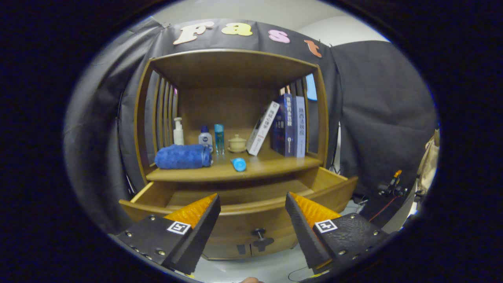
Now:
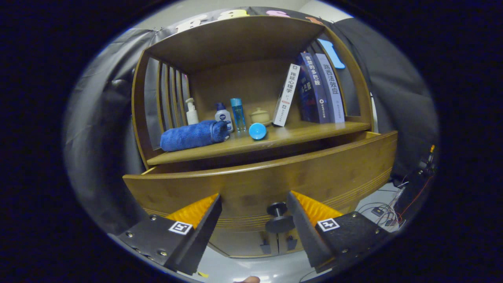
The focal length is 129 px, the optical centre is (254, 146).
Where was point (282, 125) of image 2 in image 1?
[255, 155]
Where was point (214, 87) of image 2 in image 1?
[200, 108]
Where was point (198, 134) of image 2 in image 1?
[192, 159]
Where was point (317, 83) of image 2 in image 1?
[289, 124]
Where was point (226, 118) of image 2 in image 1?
[208, 141]
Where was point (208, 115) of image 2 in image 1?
[191, 134]
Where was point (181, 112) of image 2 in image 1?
[169, 128]
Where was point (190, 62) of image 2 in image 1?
[185, 81]
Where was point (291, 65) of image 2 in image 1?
[272, 103]
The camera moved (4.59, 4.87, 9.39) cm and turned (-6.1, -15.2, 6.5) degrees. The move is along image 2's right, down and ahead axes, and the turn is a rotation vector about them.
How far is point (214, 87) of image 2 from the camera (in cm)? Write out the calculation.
Match in image 1: (200, 108)
Lens distortion: too large to triangulate
Depth ≈ 50.6 cm
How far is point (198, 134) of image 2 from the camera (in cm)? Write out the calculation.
Match in image 1: (192, 159)
Lens distortion: too large to triangulate
Depth ≈ 26.4 cm
